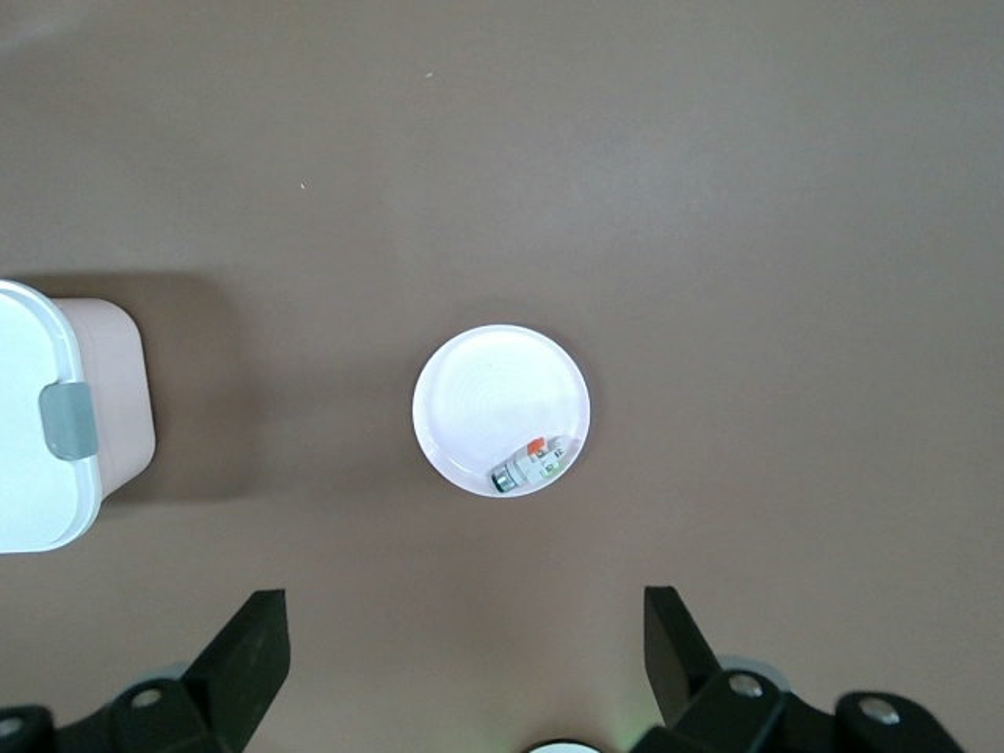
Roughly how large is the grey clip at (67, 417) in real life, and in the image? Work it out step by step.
Physical size ≈ 6.5 cm
Opposite edges: (61, 382), (75, 459)
Size in pixels = √((75 - 61)² + (459 - 382)²) = 78 px
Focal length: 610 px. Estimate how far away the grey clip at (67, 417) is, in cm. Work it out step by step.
Distance = focal length × physical size / size in pixels = 610 × 6.5 / 78 = 50.8 cm
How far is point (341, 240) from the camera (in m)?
0.62
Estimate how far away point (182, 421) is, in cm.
66.1
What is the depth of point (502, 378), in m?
0.64
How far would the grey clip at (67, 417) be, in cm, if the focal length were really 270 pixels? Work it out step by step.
Distance = focal length × physical size / size in pixels = 270 × 6.5 / 78 = 22.5 cm
